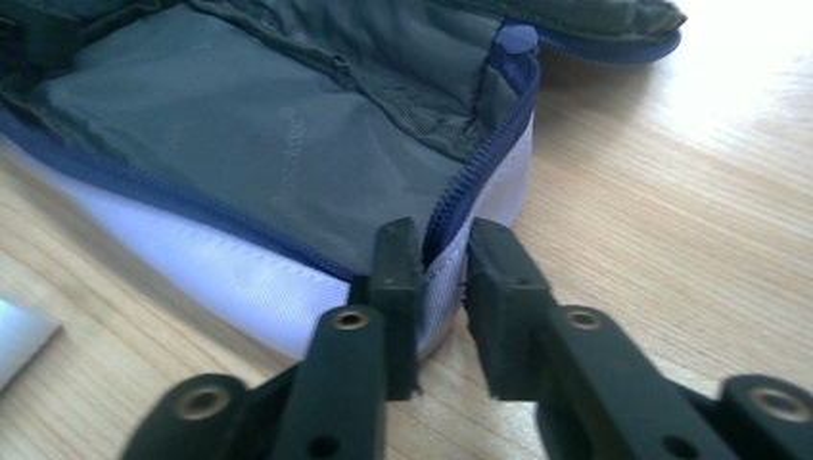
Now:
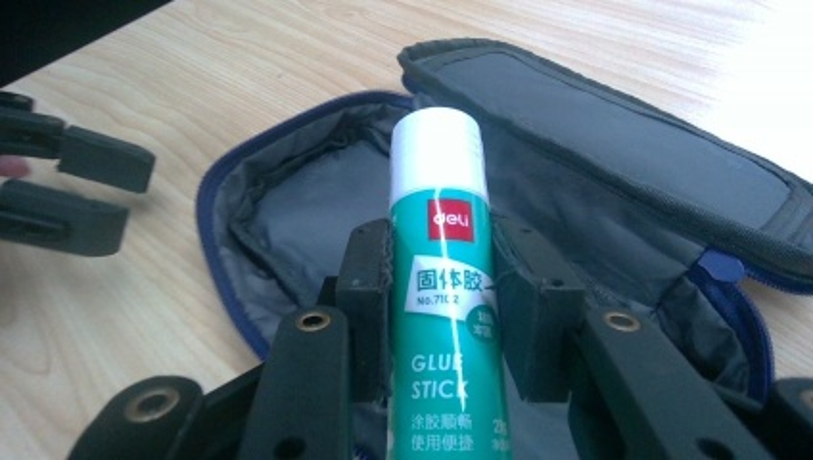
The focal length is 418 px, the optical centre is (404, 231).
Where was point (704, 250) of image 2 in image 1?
[500, 25]
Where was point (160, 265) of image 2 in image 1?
out of view
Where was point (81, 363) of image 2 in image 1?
out of view
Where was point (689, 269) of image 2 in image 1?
[489, 52]
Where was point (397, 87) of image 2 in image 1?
out of view
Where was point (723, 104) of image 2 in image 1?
out of view
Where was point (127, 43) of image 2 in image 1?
out of view
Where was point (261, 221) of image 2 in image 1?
[40, 84]
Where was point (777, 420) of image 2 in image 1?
on the gripper
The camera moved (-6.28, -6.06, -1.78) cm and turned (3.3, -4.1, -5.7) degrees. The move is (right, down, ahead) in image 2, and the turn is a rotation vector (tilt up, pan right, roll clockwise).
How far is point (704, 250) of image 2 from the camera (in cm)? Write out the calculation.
Same point in image 1: (500, 25)
Lens distortion: small
Corrected for the turn = (500, 25) rotated by (-3.3, 4.1, 5.7) degrees = (548, 62)
Shift in y = 62 − 250 = -188 px
Pixels from centre = 62 − 231 = -169 px
Depth = (focal length × move down − pixels from centre × move ahead) ÷ shift = (418 × (-6.06) − (-169) × (-1.78)) ÷ (-188) = (-2533.08 − 300.82) ÷ (-188) = -2833.9 ÷ (-188) = 15.1 cm
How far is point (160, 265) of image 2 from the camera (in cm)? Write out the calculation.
Same point in image 1: out of view, so can't triangulate
Estimated depth ≈ 21.4 cm
